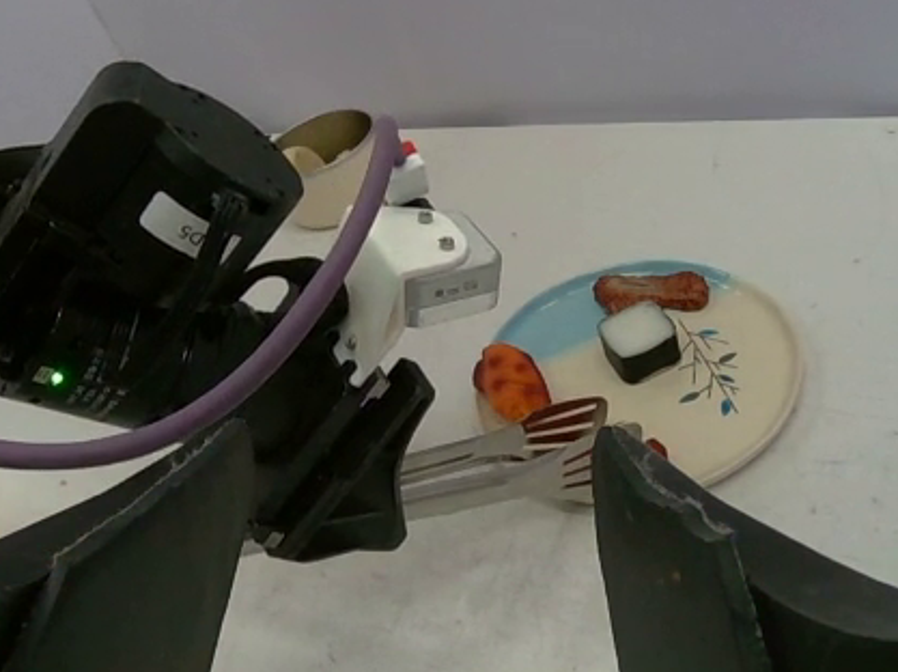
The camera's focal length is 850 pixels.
Q1. Quick one: fingertip distance to the plate at 720,406?
A1. The distance separating the plate at 720,406 from the fingertips is 392 millimeters.

